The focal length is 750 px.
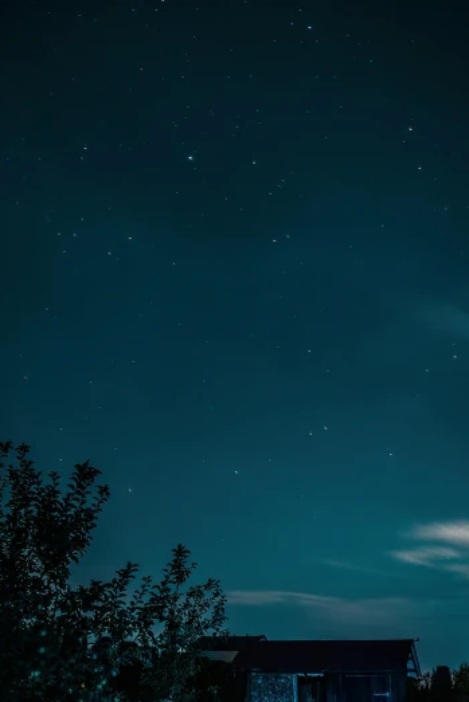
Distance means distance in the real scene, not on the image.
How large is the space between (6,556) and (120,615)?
1809 millimetres

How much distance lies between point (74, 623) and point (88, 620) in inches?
12.6

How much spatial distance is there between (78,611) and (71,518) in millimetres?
1135

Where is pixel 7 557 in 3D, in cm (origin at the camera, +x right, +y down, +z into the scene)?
(-270, 247, 883)

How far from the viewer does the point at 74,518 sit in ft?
30.8

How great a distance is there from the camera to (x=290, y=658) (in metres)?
26.1

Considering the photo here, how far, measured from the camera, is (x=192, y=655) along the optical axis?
15.3 m

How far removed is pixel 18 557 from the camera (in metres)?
8.90

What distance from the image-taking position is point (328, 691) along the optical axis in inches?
1003

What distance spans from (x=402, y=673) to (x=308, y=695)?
3549mm

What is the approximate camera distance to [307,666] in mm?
25414

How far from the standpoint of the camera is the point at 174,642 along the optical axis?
1416 centimetres

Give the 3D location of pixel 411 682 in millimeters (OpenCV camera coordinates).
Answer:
(6143, 11526, 25404)

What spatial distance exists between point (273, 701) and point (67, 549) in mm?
19444

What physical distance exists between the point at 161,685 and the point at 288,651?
43.9 feet

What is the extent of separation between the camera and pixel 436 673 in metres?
26.1

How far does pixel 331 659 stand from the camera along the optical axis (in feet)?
84.1

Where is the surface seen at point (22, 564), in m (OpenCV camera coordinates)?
(-2.55, 2.57, 8.89)
